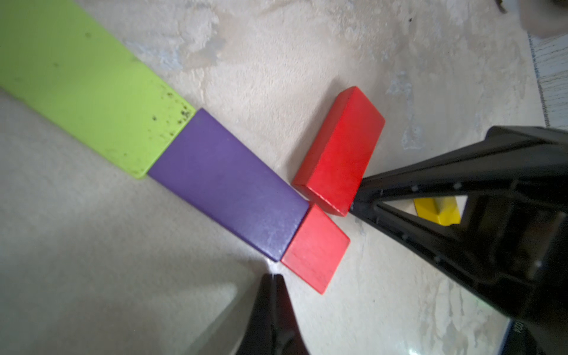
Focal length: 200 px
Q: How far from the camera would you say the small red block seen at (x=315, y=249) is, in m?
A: 0.093 m
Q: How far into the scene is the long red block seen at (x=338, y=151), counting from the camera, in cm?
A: 10.2 cm
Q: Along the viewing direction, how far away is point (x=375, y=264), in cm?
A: 12.9 cm
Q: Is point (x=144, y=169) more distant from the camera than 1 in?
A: yes
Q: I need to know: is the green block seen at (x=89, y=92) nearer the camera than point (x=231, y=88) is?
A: yes
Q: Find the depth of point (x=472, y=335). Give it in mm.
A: 188 mm
